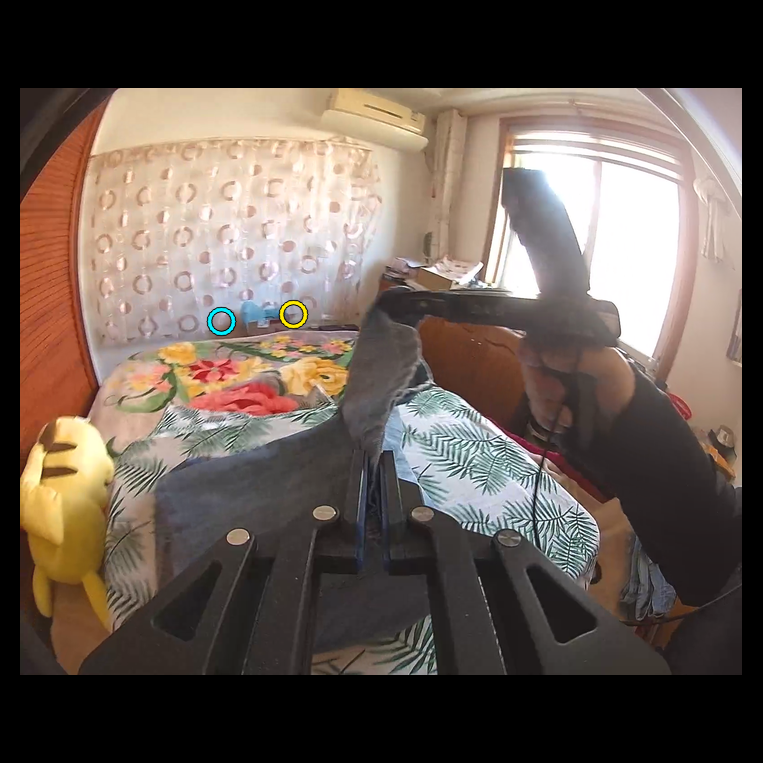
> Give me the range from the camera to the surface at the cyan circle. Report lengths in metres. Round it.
1.8
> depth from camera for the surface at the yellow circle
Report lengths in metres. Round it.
2.0
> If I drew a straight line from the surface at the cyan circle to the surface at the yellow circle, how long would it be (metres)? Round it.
0.6
